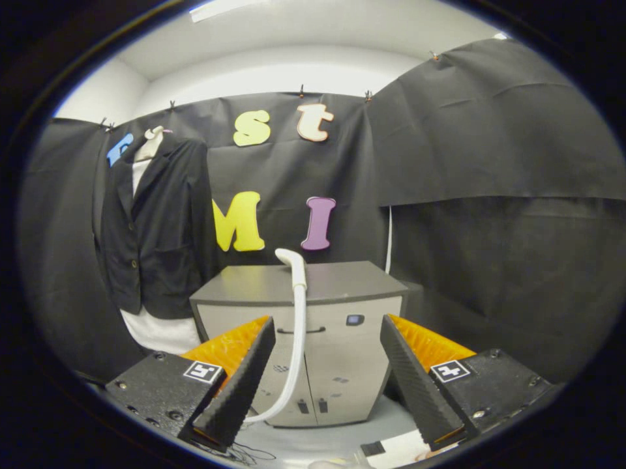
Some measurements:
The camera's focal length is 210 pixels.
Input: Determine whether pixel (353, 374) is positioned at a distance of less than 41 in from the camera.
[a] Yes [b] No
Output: a
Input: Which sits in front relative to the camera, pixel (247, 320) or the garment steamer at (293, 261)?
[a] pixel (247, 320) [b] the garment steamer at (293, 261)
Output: a
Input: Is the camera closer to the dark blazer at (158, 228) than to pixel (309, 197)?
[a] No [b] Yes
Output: b
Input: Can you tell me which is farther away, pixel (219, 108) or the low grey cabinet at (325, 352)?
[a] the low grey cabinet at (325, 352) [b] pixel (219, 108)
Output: b
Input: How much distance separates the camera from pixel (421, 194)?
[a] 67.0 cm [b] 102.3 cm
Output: a
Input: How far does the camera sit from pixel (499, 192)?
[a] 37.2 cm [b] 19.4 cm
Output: a
